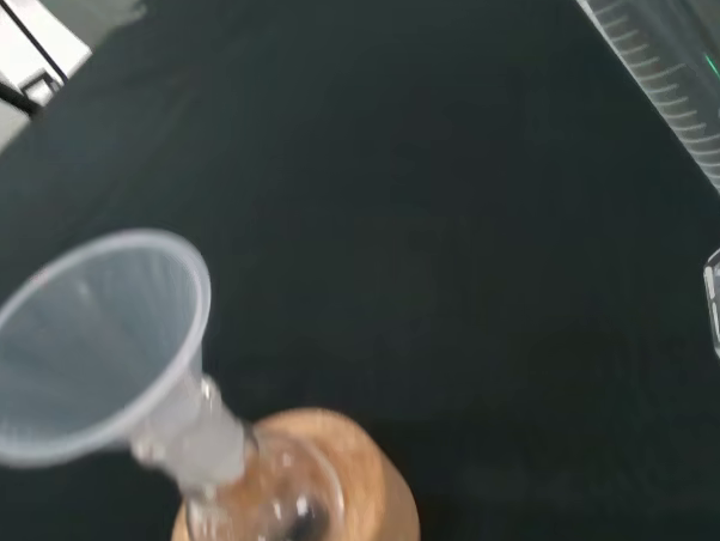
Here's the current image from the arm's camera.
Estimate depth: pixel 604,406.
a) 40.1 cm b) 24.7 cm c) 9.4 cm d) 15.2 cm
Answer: b
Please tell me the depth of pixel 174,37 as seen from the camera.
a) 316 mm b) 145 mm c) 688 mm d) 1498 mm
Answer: c
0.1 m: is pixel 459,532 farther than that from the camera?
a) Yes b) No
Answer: a
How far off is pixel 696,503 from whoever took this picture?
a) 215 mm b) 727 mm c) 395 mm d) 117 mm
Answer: a
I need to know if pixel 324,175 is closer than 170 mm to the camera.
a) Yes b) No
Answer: b
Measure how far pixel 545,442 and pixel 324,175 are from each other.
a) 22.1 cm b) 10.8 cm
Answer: a
